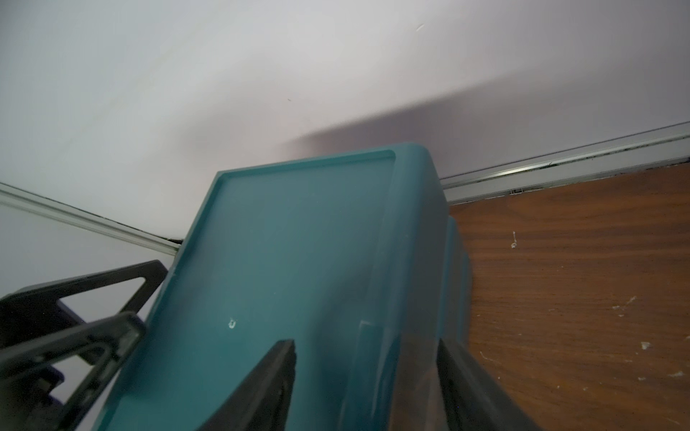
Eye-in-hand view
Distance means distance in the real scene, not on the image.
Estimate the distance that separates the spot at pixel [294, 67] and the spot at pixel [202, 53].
8.6 centimeters
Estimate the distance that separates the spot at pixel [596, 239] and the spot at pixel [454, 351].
27.5 centimeters
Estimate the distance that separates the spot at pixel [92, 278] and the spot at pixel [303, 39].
24.3 centimeters
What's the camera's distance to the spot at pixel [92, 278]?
18.5 centimeters
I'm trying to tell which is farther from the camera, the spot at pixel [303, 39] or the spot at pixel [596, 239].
the spot at pixel [596, 239]
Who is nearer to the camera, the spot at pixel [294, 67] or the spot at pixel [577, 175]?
the spot at pixel [294, 67]
